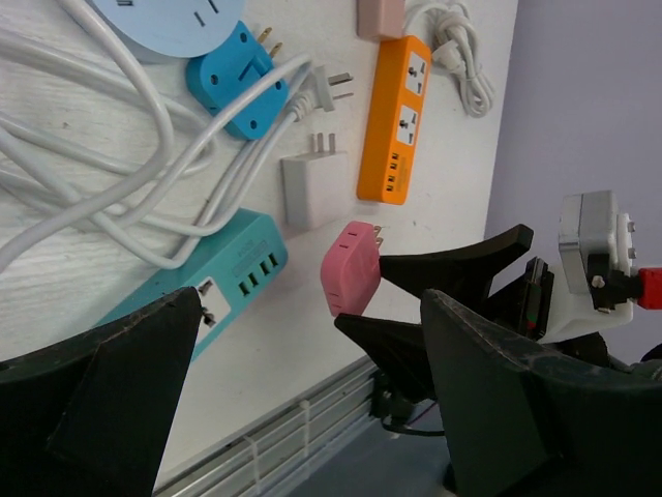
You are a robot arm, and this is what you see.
<question>With focus locked on the round blue socket hub, does the orange power strip sit in front of the focus or behind the focus?</question>
<answer>behind the focus</answer>
<question>From the camera's view, which side of the pink plug adapter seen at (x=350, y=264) faces away from the teal charger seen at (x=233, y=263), right or left, so a sideways reach there won't hit the teal charger?</question>
<answer>right</answer>
<question>If I add a logo on one half, which half keeps it off the round blue socket hub, right or left?</question>
<answer>right</answer>
<question>Turn the image upside down: which of the teal charger or the orange power strip would now appear higher?</question>
<answer>the teal charger</answer>
<question>If a robot correctly reported which side of the round blue socket hub the orange power strip is on, what did it report, left or right?</question>
<answer>right</answer>
<question>Copying the photo's arrangement of the orange power strip and the teal charger onto a shelf, which side would the orange power strip occupy, left or right?</question>
<answer>right</answer>
